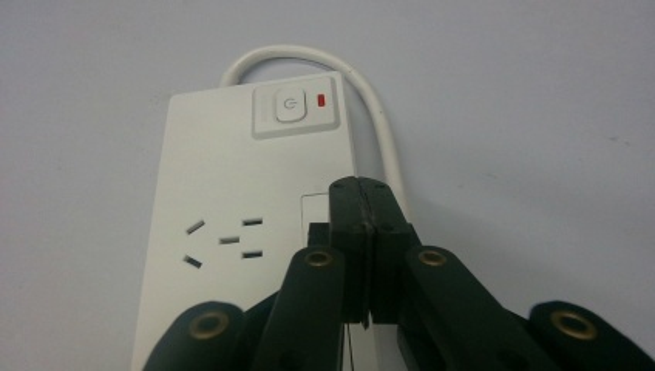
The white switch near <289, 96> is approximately 1.3 centimeters in width.
